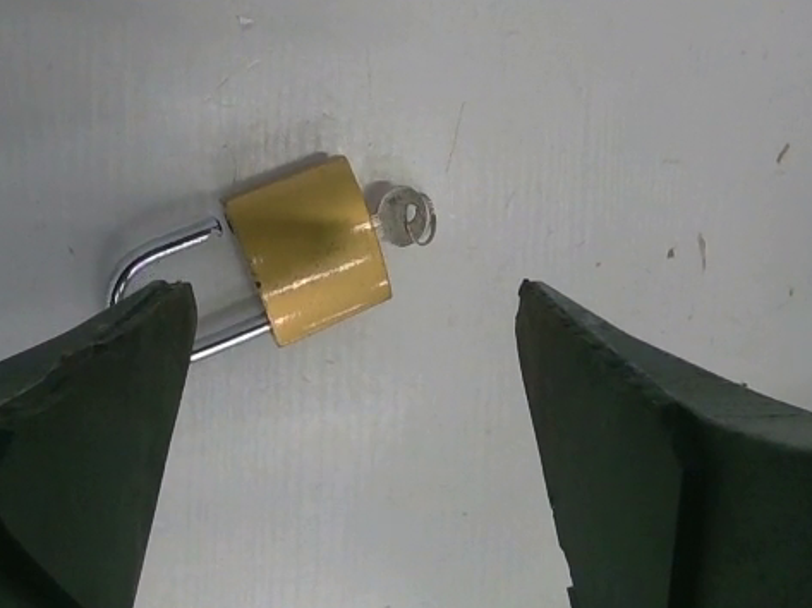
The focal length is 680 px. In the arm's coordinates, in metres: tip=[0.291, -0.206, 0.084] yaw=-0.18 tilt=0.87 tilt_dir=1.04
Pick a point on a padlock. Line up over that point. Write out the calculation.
Padlock: at (306, 232)
Going straight down, the gripper lands at: (291, 265)
Gap right in the picture: about 0.004 m
Gap up in the picture: about 0.009 m
Picture right, in the arm's axes = (cos(yaw), sin(yaw)) = (cos(-0.18), sin(-0.18)) = (0.984, -0.179)
Picture up, in the arm's axes = (-sin(yaw), cos(yaw)) = (0.179, 0.984)
Move = gap right * picture right + gap up * picture up = 0.004 * (0.984, -0.179) + 0.009 * (0.179, 0.984) = (0.006, 0.008) m
New position = tip + move = (0.291, -0.206) + (0.006, 0.008) = (0.297, -0.198) m
Length of the move = sqrt(0.006^2 + 0.008^2) = 0.010 m
Lined up to begin with (within 0.02 m)? 0.010 < 0.02, so yes
